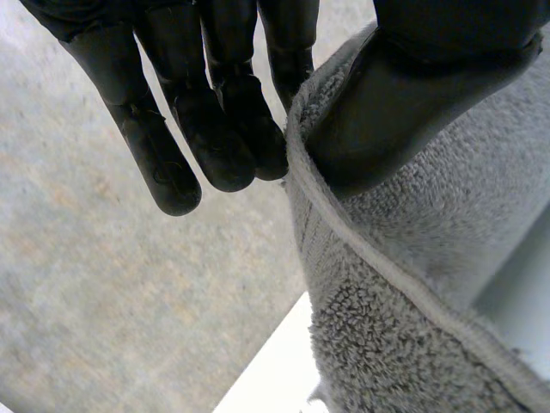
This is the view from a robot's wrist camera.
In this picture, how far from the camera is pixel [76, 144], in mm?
581 mm from the camera.
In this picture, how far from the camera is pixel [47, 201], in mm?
554 mm from the camera.
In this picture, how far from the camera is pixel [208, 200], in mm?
643 mm from the camera.
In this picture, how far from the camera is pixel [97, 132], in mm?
596 mm from the camera.
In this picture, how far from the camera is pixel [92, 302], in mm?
552 mm from the camera.
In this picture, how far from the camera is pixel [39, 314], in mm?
526 mm from the camera.
